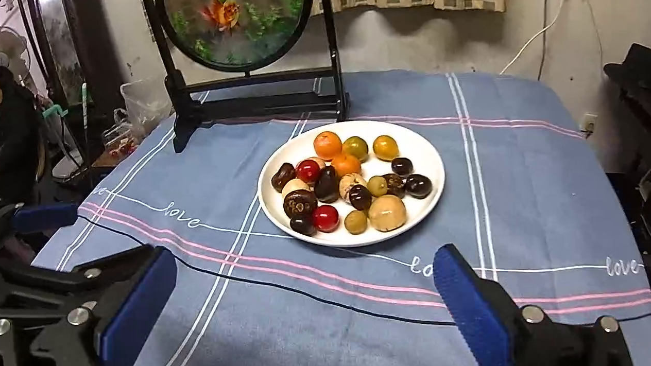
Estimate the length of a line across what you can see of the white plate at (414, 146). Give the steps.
Physical size ≈ 25.4 cm
Opposite edges: (258, 183), (444, 183)
Apparent size = 444 − 258 = 186 px
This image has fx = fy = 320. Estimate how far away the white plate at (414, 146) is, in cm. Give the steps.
Depth = focal length × physical size ÷ apparent size = 320 × 25.4 ÷ 186 = 43.7 cm
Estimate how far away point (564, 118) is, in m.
0.457
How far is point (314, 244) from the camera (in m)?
0.382
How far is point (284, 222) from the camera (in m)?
0.390
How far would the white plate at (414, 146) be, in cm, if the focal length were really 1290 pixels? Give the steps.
Depth = focal length × physical size ÷ apparent size = 1290 × 25.4 ÷ 186 = 176.2 cm
